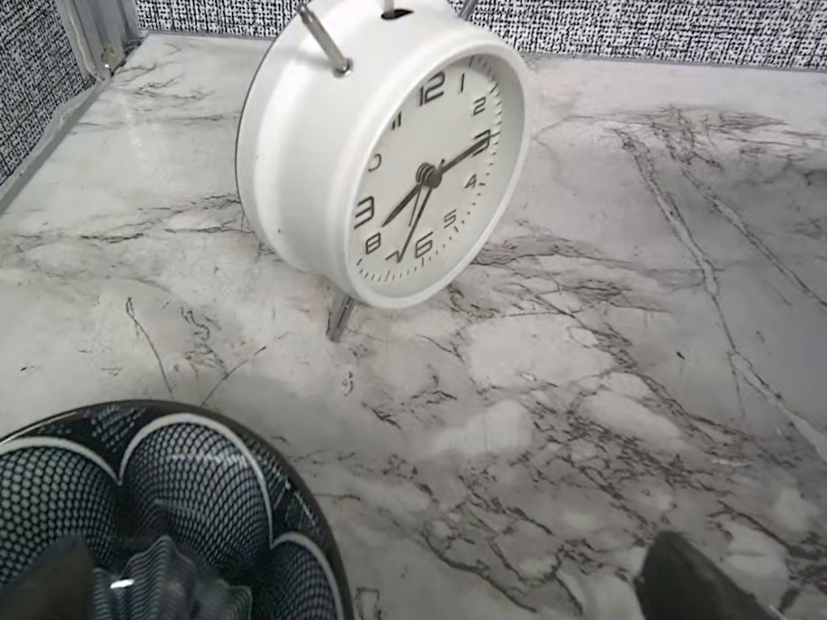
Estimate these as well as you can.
How far should the hand move laterally to line up with the black patterned dish at pixel (215, 515)?
=> The off-center distance of the black patterned dish at pixel (215, 515) from the gripper centerline is 1.4 inches to the left.
Would moving the gripper 3 inches in its pointing direction leave it still before the black patterned dish at pixel (215, 515)? Write 1 for yes and 0 for no.
=> 0
